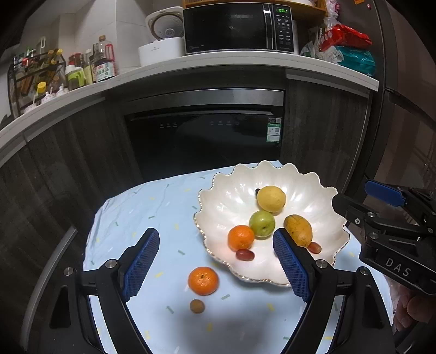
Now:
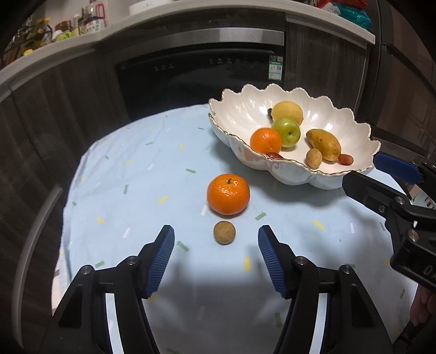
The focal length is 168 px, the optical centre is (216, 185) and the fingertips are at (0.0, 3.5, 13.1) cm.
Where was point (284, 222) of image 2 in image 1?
[243, 303]
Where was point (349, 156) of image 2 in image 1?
[318, 246]
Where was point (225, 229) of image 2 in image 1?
[197, 306]
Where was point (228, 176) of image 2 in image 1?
[203, 269]
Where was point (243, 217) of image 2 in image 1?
[212, 297]
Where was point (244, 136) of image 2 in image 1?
[228, 221]
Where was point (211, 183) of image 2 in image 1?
[191, 274]
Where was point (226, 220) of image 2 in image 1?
[198, 299]
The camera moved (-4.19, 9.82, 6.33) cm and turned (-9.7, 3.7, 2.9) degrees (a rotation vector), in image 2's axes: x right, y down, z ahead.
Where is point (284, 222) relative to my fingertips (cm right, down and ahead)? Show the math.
Same point in image 1: (243, 303)
Lens distortion: large, but it mostly cancels out here
Without the rotation = (243, 303) rotated by (9.7, -3.7, -2.9) degrees = (235, 263)
Disparity in x = 235 - 284 = -49 px
Pixels from centre = 235 - 216 = 19 px
Depth = (focal length * move right - pixels from centre * move ahead) / disparity = (168 * (-4.19) - 19 * 6.33) / (-49) = (-703.92 - 120.27) / (-49) = -824.19 / (-49) = 16.8 cm
Right of the camera ≈ 7.4 cm
Down from the camera ≈ 4.0 cm
From the fingertips = (right, down, depth) - fingertips = (7.4, 4.0, 16.8) - (0.0, 3.5, 13.1) = (7.4, 0.5, 3.7) cm
Between the fingers? no
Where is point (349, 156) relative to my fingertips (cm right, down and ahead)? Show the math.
Same point in image 1: (318, 246)
Lens distortion: too large to triangulate
Depth ≈ 19.5 cm
Right of the camera ≈ 20.4 cm
Down from the camera ≈ -4.3 cm
From the fingertips = (right, down, depth) - fingertips = (20.4, -4.3, 19.5) - (0.0, 3.5, 13.1) = (20.4, -7.8, 6.4) cm
Between the fingers? no
